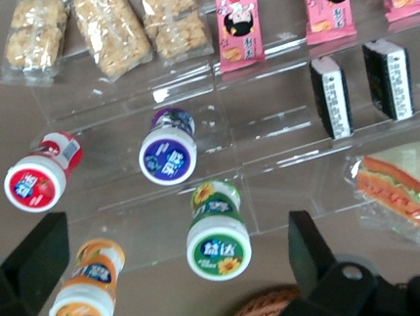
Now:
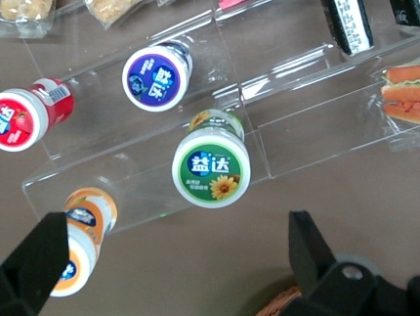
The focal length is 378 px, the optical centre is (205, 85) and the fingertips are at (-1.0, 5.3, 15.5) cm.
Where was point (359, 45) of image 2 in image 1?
[342, 132]
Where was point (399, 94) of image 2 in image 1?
[371, 180]
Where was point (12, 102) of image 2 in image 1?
[35, 171]
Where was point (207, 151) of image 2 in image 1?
[218, 239]
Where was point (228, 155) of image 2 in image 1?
[234, 243]
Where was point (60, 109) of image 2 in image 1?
[72, 164]
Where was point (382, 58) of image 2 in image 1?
[359, 144]
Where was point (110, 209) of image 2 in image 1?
[120, 258]
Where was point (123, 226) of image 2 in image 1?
[130, 267]
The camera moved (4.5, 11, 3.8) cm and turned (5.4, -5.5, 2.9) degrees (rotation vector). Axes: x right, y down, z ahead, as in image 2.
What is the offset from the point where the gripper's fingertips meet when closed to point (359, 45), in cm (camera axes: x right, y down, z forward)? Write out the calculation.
In image 1: (342, 132)
Lens distortion: small
Without the rotation = (342, 132) rotated by (-5.4, 5.5, -2.9) degrees = (391, 163)
Shift in y = 163 - 45 = 118 px
Pixels from centre = 163 - 85 = 78 px
Depth = (focal length × move down - pixels from centre × move ahead) / shift = (378 × 11 - 78 × 3.8) / 118 = (4158 - 296.4) / 118 = 3861.6 / 118 = 32.7 cm
Right of the camera = (x - centre x) × depth / focal length = (359 - 205) × 32.7 / 378 = 13.3 cm
Down from the camera = (y - centre y) × depth / focal length = (45 - 85) × 32.7 / 378 = -3.5 cm
Offset = (right, down, depth) - fingertips = (13.3, -3.5, 32.7) - (-1.0, 5.3, 15.5) = (14.3, -8.8, 17.2) cm
Between the fingers? no
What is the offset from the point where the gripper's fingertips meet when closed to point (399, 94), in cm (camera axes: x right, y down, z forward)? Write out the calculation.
In image 1: (371, 180)
Lens distortion: small
Without the rotation = (371, 180) rotated by (-5.4, 5.5, -2.9) degrees = (428, 215)
Shift in y = 215 - 94 = 121 px
Pixels from centre = 215 - 85 = 130 px
Depth = (focal length × move down - pixels from centre × move ahead) / shift = (378 × 11 - 130 × 3.8) / 121 = (4158 - 494) / 121 = 3664 / 121 = 30.3 cm
Right of the camera ≈ 15.7 cm
Down from the camera ≈ 0.7 cm
Offset = (right, down, depth) - fingertips = (15.7, 0.7, 30.3) - (-1.0, 5.3, 15.5) = (16.7, -4.6, 14.8) cm
Between the fingers? no
